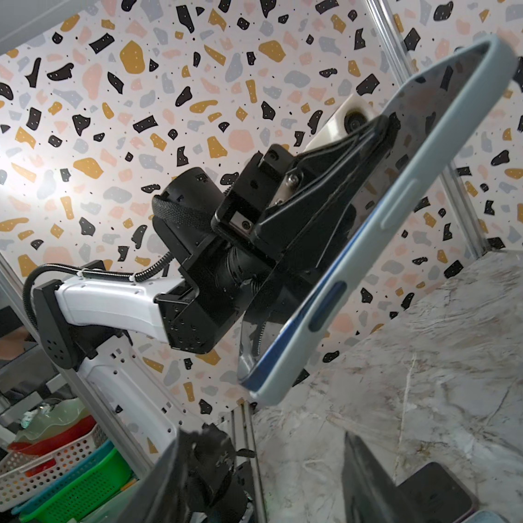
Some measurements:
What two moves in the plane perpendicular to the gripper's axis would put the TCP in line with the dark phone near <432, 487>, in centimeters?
You'd move 20.1 cm right and 29.4 cm down.
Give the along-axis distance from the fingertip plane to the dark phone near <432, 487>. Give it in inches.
It's 6.4 in.
